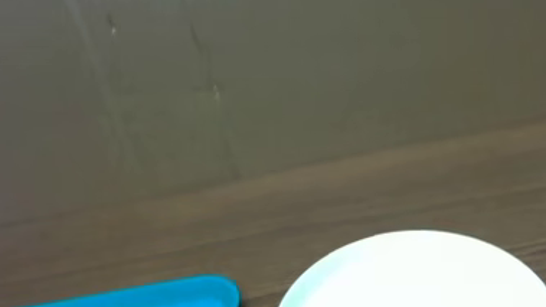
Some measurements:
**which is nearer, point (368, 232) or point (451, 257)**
point (451, 257)

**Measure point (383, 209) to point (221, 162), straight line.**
about 0.259 m

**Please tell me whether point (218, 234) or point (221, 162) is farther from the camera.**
point (221, 162)

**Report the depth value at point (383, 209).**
about 0.483 m

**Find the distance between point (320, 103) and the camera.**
about 0.607 m

